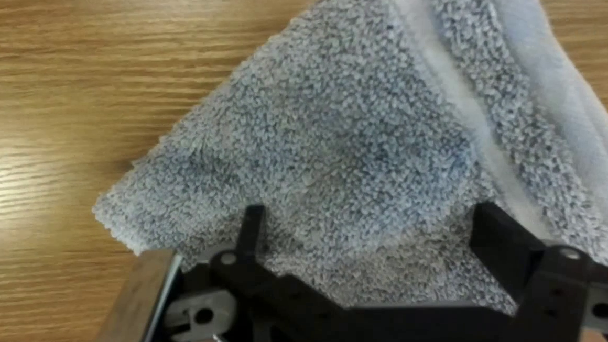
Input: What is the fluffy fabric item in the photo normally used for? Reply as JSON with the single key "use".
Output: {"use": "drying or wiping"}
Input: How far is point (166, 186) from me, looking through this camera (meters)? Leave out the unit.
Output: 0.152
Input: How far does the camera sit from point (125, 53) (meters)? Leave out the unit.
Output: 0.149
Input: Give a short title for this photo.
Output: Gripper above a grey towel
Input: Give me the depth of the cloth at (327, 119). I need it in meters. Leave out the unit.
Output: 0.148
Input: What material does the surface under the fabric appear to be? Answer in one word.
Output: Wood
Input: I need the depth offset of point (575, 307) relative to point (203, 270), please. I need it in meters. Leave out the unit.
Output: -0.034
